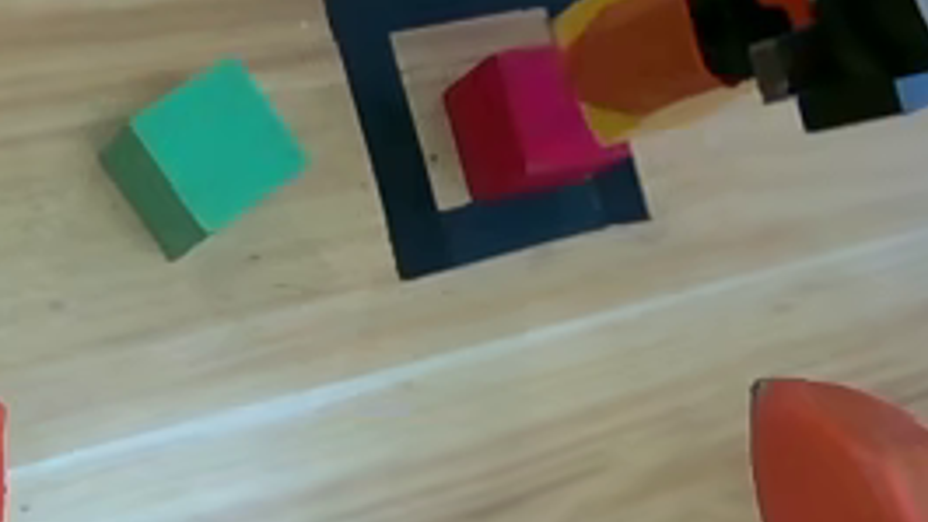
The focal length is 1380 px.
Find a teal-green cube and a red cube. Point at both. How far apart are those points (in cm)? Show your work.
Teal-green cube: at (204, 155), depth ≈ 39.6 cm
Red cube: at (516, 120), depth ≈ 43.2 cm
Gap across the image ≈ 9.7 cm
Depth gap = 43.2 − 39.6 = 3.6 cm
Straight-line distance = √(gap across the image² + depth gap²) = √(9.7² + 3.6²) = 10.3 cm
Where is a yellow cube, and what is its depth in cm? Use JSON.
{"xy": [611, 120], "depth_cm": 39.7}
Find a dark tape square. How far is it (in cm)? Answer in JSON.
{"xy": [390, 127], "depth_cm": 46.2}
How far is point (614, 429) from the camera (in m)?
0.48
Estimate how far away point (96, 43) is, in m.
0.43
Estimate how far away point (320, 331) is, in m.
0.44
